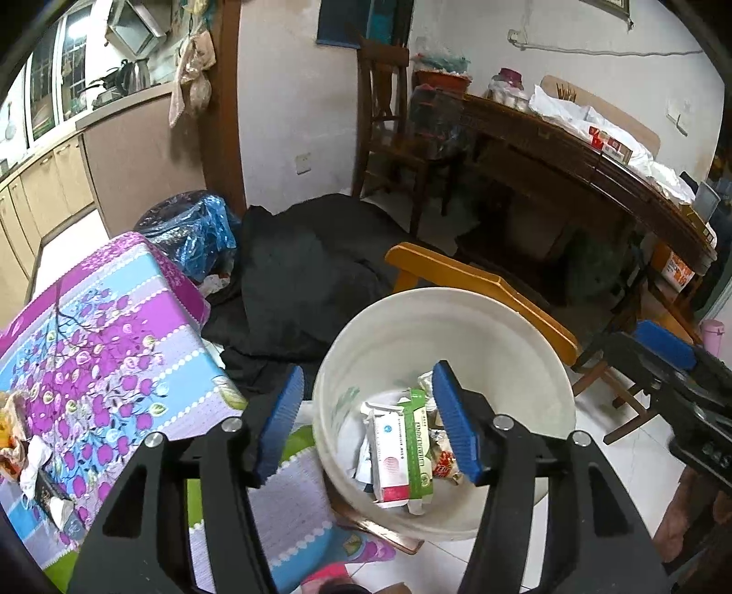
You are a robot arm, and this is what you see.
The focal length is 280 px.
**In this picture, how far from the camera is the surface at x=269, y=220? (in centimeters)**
Around 105.6 cm.

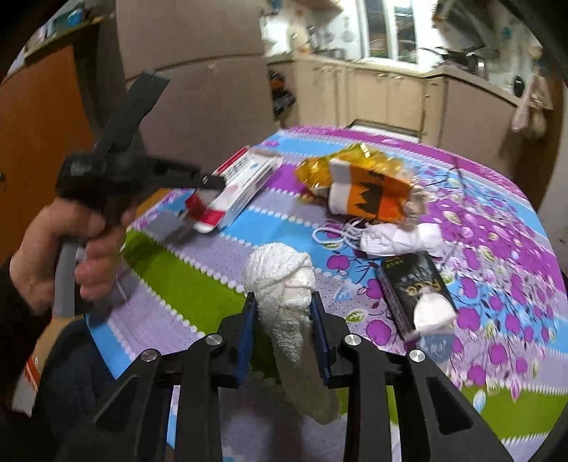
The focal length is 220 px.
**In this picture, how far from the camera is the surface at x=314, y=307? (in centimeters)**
Around 10.2 cm.

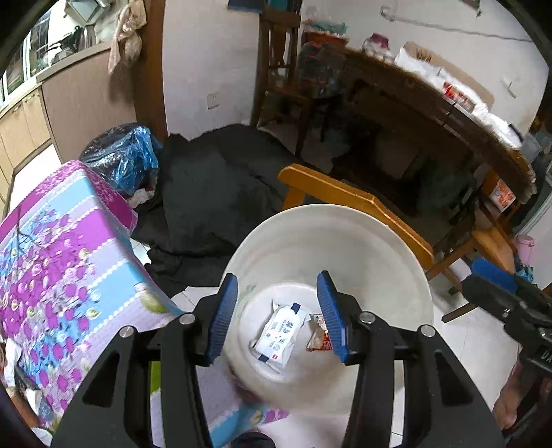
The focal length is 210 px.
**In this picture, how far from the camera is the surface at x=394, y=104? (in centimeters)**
Around 49.5 cm.

